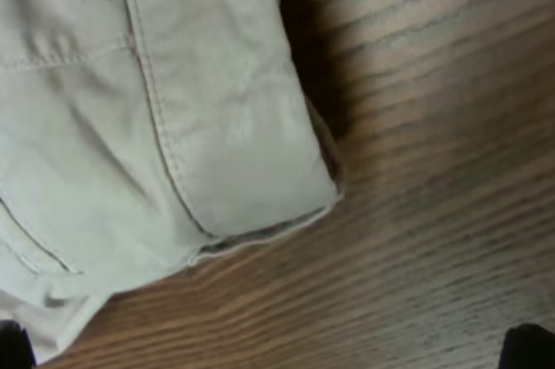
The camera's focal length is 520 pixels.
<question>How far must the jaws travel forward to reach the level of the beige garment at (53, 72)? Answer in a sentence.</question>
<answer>Along where the gripper points, the separation between its tips and the beige garment is 9.2 centimeters.</answer>
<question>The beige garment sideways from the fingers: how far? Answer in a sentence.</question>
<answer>Taken left-right from the claw, the beige garment is located 6.9 centimeters to the left.</answer>
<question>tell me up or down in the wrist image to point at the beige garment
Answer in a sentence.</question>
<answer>For the fingers to point right at the beige garment, the wrist-cam view says move up.</answer>
